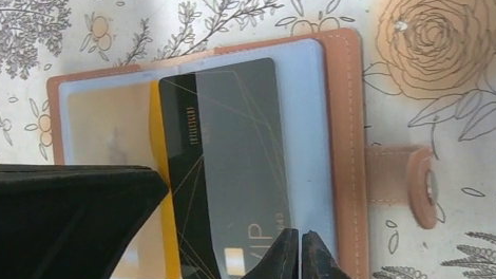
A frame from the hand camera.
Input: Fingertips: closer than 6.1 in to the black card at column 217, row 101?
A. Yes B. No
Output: A
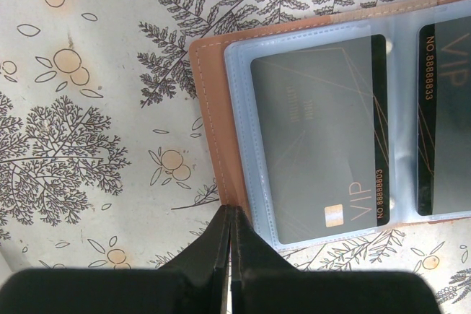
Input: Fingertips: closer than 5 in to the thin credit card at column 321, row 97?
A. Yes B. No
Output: A
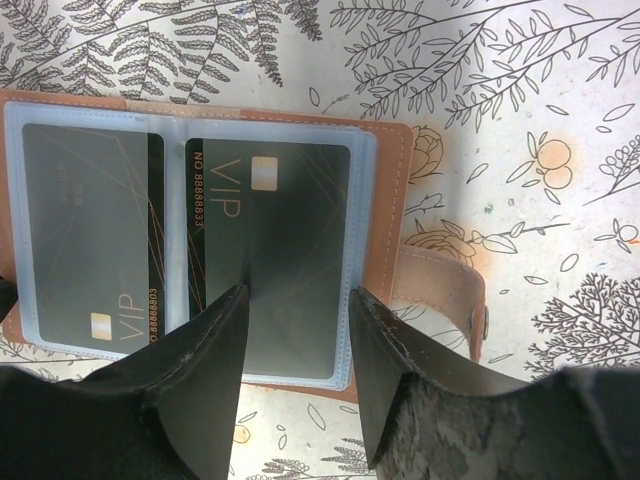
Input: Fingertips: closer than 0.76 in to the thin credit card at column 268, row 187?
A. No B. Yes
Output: A
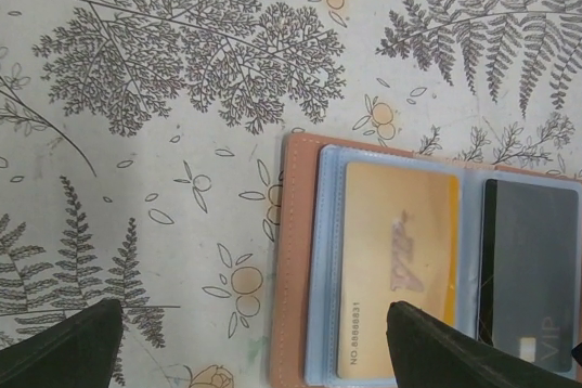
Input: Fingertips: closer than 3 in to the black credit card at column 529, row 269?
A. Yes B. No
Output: B
